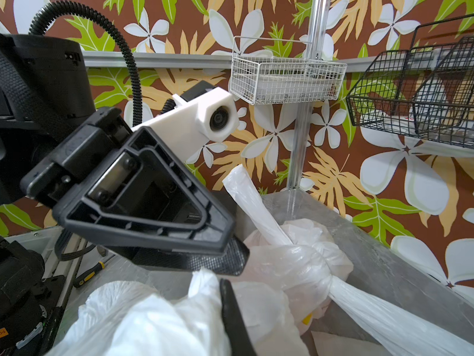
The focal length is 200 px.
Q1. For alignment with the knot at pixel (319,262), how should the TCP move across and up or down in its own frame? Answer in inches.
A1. Right by 5.0 inches, down by 4.4 inches.

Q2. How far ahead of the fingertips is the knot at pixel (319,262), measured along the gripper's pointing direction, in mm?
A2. 119 millimetres.

